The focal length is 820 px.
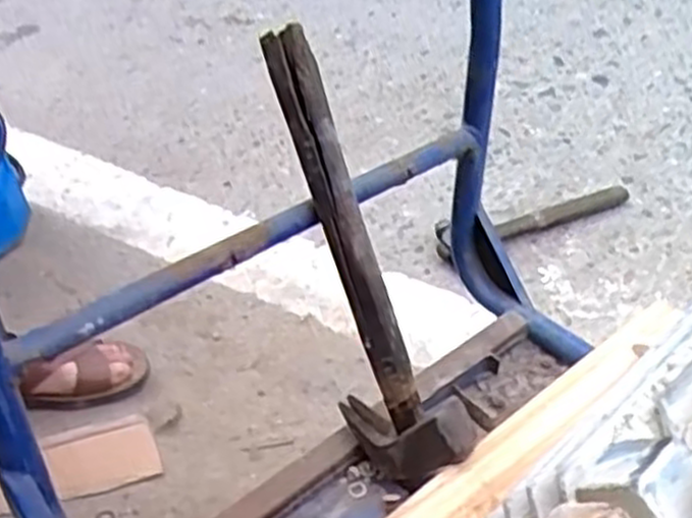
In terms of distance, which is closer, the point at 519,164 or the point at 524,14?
the point at 519,164

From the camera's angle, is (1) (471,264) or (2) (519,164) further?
(2) (519,164)

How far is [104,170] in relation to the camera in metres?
1.585

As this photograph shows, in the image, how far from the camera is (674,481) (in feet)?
0.792

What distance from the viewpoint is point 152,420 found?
1.060 metres

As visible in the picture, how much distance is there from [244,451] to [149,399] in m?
0.148

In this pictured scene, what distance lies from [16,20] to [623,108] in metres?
1.566

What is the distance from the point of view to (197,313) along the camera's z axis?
126.5 cm

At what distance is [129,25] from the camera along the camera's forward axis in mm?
2731

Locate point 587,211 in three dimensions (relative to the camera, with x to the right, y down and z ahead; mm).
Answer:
(400, -80, 1326)

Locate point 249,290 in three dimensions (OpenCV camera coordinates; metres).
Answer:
(-0.151, 0.050, 1.299)

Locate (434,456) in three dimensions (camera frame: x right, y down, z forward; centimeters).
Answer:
(6.9, 15.5, 63.2)

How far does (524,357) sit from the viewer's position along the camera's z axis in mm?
791

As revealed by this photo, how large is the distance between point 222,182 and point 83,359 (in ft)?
1.931

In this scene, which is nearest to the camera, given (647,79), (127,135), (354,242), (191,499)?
(354,242)

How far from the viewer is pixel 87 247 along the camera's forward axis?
136.4 cm

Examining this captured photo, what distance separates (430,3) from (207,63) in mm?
675

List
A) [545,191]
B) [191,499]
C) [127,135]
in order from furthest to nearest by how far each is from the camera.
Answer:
[127,135] → [545,191] → [191,499]

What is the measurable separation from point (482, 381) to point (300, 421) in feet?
1.256

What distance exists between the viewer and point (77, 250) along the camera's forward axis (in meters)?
1.366

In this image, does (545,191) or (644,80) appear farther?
(644,80)

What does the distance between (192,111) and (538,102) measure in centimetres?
81.5

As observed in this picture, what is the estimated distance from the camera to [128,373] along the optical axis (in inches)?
43.05
